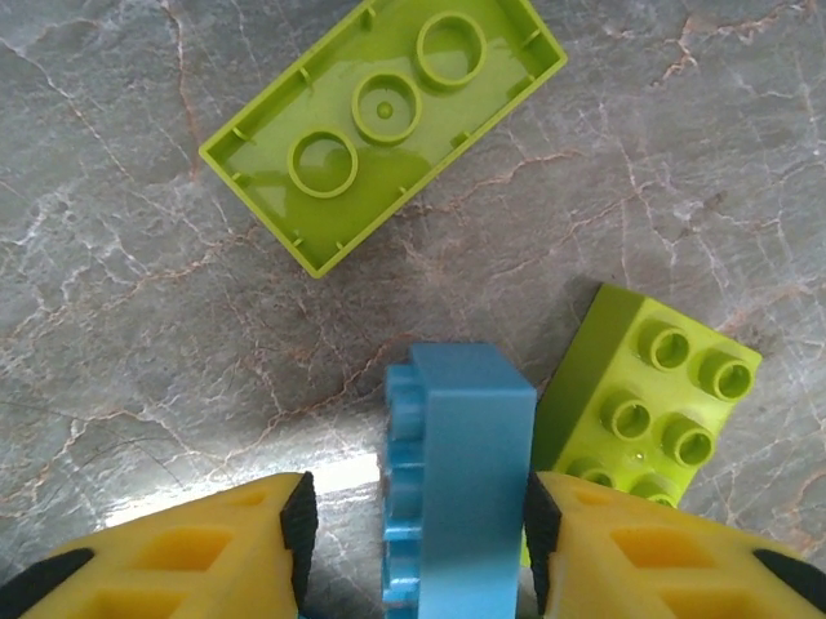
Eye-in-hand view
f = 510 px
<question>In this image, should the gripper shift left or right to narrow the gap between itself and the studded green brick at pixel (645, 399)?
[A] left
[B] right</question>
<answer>[B] right</answer>
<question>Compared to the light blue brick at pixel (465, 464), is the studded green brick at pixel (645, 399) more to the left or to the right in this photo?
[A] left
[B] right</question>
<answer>[B] right</answer>
